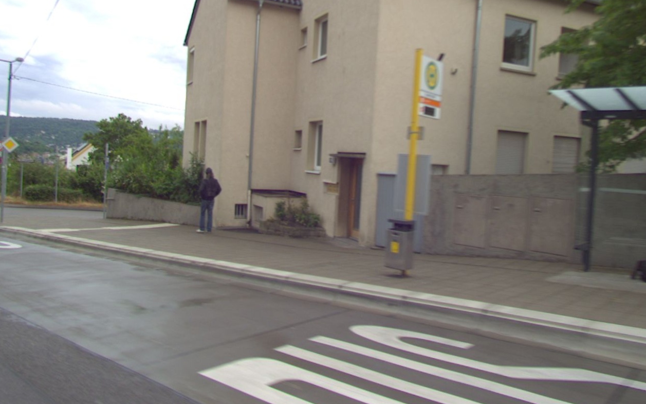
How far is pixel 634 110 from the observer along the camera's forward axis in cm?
803

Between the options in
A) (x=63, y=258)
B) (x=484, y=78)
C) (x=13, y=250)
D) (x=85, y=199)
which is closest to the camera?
(x=63, y=258)

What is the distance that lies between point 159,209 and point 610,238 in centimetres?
1423

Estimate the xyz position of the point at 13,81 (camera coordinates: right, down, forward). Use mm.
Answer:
(-18779, -7117, 30234)

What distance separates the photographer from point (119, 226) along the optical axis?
1770cm

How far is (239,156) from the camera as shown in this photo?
15.8 m

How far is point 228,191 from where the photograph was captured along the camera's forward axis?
1579 cm

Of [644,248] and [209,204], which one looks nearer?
[644,248]

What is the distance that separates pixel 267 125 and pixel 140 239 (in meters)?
5.39

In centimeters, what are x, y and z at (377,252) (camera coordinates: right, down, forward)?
(120, 106, 1143)

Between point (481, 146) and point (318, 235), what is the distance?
4.85 metres

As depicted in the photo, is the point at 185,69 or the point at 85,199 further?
the point at 85,199

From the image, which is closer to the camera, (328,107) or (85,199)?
(328,107)

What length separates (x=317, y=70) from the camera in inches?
580

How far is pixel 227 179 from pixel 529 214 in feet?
29.9

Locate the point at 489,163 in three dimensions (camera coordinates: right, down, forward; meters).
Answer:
(4.37, -0.99, 13.55)

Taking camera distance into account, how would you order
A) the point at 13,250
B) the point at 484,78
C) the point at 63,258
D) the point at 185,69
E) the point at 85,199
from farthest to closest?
the point at 85,199 → the point at 185,69 → the point at 484,78 → the point at 13,250 → the point at 63,258

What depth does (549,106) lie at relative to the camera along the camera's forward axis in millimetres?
14321

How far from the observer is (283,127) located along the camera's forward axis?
16.4 meters

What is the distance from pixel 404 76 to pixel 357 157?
221 cm

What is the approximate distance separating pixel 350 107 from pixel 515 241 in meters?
5.15

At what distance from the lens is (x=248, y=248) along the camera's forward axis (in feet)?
38.2

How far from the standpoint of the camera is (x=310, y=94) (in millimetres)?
15215
